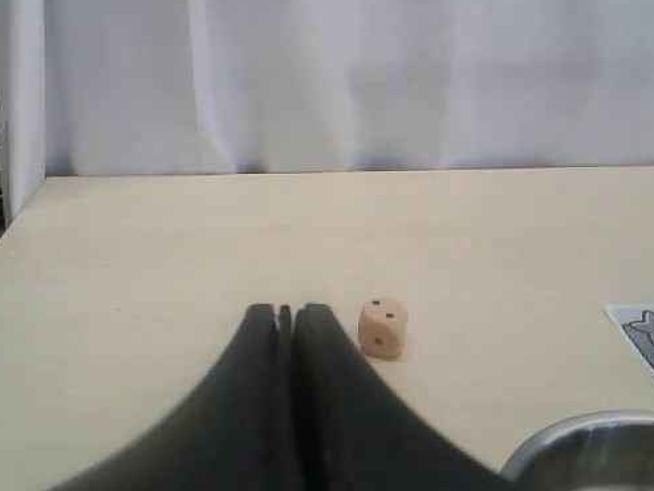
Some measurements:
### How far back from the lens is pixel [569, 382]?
about 42.7 centimetres

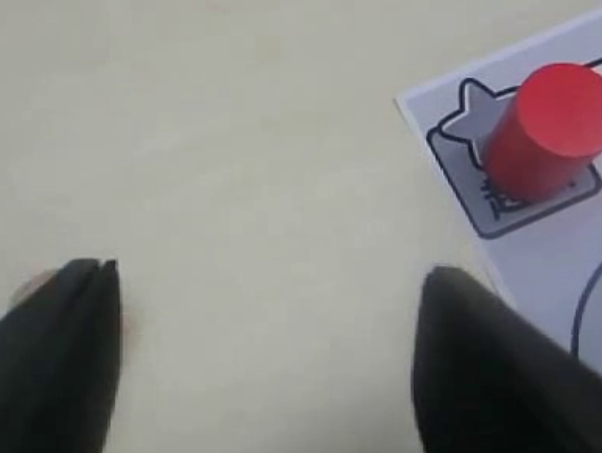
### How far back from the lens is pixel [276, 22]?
about 32.5 centimetres

